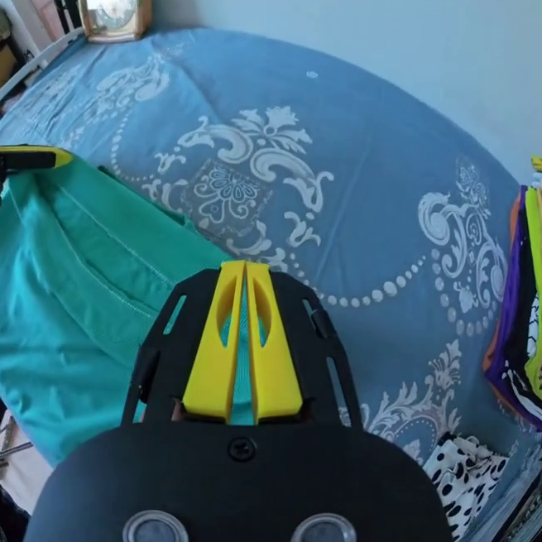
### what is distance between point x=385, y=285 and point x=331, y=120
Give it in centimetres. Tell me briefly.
Estimated: 38.3 centimeters.

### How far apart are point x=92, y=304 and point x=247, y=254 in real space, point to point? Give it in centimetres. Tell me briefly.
Just about 28.3 centimeters.

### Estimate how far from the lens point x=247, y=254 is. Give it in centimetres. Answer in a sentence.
It's about 37.8 centimeters away.

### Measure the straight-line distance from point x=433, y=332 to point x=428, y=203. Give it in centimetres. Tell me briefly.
About 26.5 centimeters.

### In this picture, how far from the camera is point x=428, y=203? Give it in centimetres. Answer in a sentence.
That's 42.8 centimeters.

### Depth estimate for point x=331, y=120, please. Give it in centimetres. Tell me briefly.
Roughly 46.4 centimeters.

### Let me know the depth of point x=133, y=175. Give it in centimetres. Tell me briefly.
Roughly 41.0 centimeters.

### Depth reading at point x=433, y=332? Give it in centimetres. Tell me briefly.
36.0 centimeters or so.

